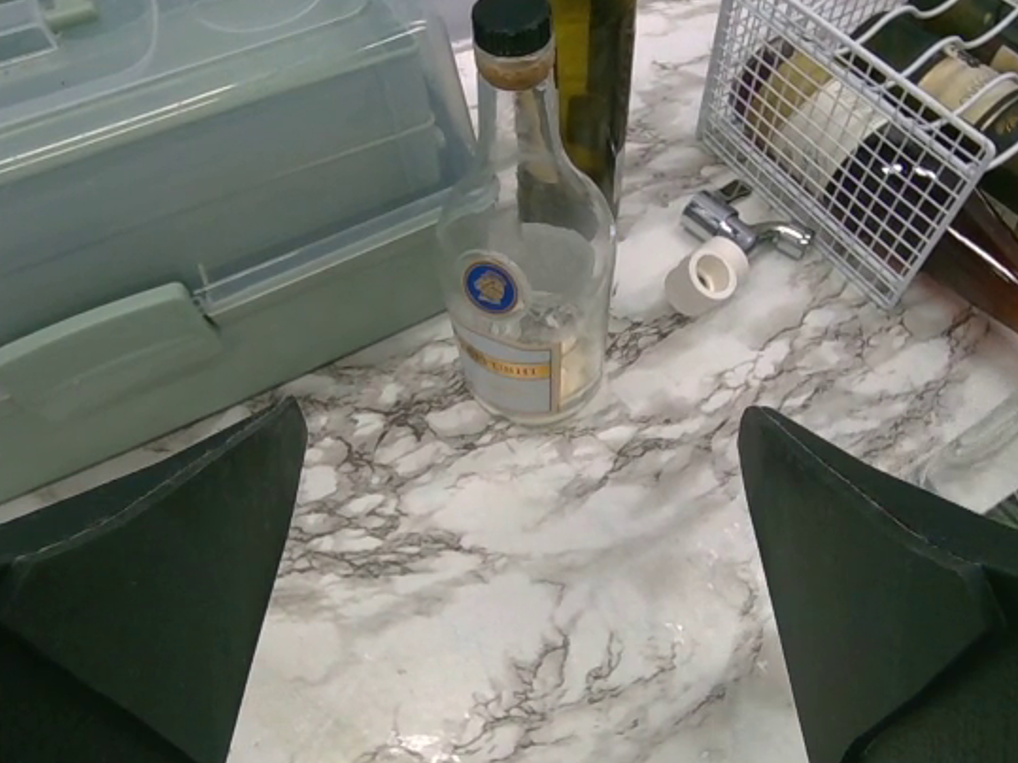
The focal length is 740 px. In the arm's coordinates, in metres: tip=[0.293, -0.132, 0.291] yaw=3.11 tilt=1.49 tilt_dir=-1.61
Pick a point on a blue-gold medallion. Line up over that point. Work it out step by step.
Blue-gold medallion: pixel (492, 288)
Going straight down, the gripper lands at: (550, 680)
Gap right in the picture ≈ -0.022 m
Gap up in the picture ≈ 0.138 m
Picture right, in the arm's axes = (cos(yaw), sin(yaw)) = (cos(3.11), sin(3.11)) = (-1.000, 0.032)
Picture up, in the arm's axes = (-sin(yaw), cos(yaw)) = (-0.032, -1.000)
Move = gap right × picture right + gap up × picture up = -0.022 × (-1.000, 0.032) + 0.138 × (-0.032, -1.000) = (0.018, -0.139) m
Target = tip + move = (0.293, -0.132) + (0.018, -0.139) = (0.311, -0.271) m
Distance to move = √(0.018² + (-0.139)²) = 0.140 m
Lined up already (within 0.02 m)? 0.140 ≥ 0.02, so no
